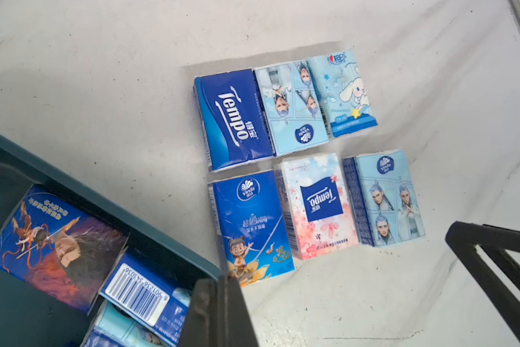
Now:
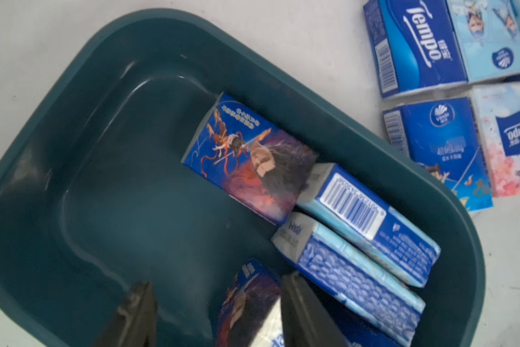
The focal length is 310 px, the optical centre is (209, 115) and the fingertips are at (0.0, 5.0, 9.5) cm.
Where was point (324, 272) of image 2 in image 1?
out of view
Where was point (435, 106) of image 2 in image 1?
[242, 182]
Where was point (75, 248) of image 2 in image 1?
out of view
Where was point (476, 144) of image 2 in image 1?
[281, 212]
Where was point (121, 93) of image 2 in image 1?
out of view
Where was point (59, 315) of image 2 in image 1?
out of view
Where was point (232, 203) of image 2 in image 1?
[38, 295]
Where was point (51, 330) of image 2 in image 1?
out of view
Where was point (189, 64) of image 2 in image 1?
[0, 157]
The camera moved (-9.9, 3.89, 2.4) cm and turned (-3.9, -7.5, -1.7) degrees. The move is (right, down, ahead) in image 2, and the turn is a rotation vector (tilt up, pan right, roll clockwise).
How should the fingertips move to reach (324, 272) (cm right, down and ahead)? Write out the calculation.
Same point in image 1: out of view, so can't triangulate
Estimated depth: about 16.3 cm
Right of the camera: about 6.0 cm
Down from the camera: about 7.7 cm
Offset = (right, down, depth) - fingertips = (6.0, 7.7, 16.3) - (0.0, 5.0, 9.5) = (6.0, 2.7, 6.8) cm
Would closing now pinch that exact spot? no
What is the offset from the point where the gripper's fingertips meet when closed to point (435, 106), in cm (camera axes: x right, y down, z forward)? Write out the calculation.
Same point in image 1: (242, 182)
Lens distortion: small
With the camera's turn undone = (242, 182) rotated by (3.9, 7.5, 1.7) degrees = (281, 163)
Disparity in x = 281 - 435 = -154 px
Pixels from centre = 281 - 209 = 72 px
Depth = (focal length * move right - pixels from centre * move ahead) / disparity = (310 * (-9.9) - 72 * 2.4) / (-154) = (-3069 - 172.8) / (-154) = -3241.8 / (-154) = 21.1 cm
Right of the camera = (x - centre x) * depth / focal length = (435 - 209) * 21.1 / 310 = 15.4 cm
Down from the camera = (y - centre y) * depth / focal length = (106 - 115) * 21.1 / 310 = -0.6 cm
Offset = (right, down, depth) - fingertips = (15.4, -0.6, 21.1) - (0.0, 5.0, 9.5) = (15.4, -5.6, 11.6) cm
Would closing now pinch that exact spot? no
